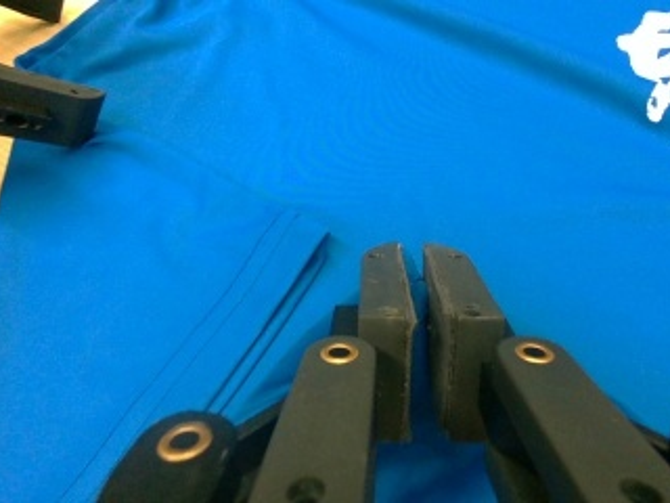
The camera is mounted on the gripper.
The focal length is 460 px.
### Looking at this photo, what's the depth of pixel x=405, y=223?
15.3 cm

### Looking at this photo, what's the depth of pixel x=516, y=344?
7.2 cm

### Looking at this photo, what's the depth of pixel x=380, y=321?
7.9 cm

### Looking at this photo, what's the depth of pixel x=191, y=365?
13.7 cm

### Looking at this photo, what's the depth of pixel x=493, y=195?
15.3 cm

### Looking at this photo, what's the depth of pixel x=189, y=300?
14.7 cm

